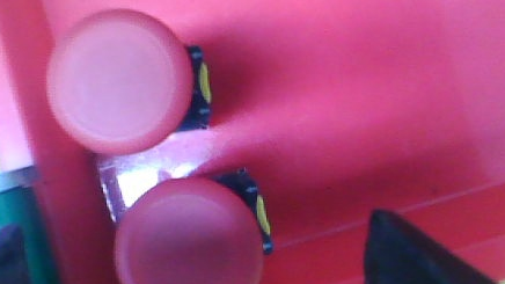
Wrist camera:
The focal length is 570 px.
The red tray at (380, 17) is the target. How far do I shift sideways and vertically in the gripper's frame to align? The gripper should go 0.066 m to the right and 0.030 m up.
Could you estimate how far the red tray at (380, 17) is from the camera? It's about 0.203 m away.
